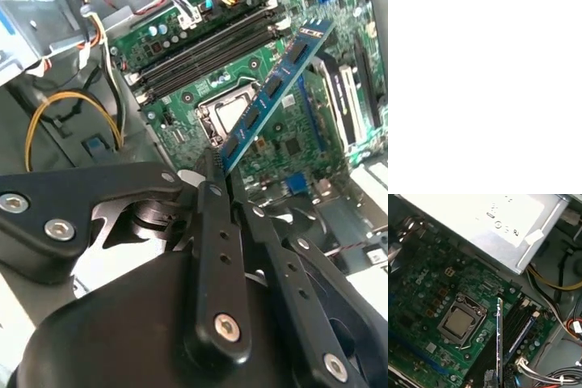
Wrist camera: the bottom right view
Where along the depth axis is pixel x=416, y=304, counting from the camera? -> 36.4 cm
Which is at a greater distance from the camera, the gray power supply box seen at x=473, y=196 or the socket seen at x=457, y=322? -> the socket
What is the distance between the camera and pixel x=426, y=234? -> 34.7 cm
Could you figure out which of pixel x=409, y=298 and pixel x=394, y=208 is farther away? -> pixel x=409, y=298
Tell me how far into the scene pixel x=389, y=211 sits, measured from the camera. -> 23.9 cm
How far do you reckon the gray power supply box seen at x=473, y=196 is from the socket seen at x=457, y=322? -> 19.5 cm
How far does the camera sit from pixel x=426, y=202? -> 21.6 cm
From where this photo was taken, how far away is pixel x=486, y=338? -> 36.2 cm
